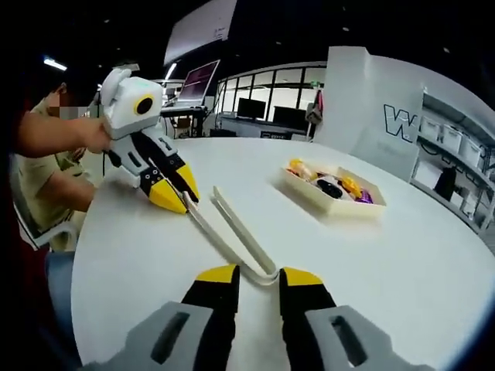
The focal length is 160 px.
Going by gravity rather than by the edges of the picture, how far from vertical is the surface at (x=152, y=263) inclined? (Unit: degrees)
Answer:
90 deg
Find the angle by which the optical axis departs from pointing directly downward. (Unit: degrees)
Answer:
65 deg
